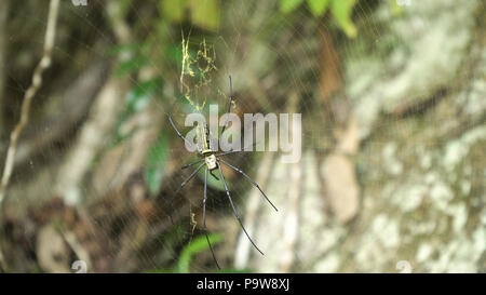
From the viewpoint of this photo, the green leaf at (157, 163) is 22.9 inches away.
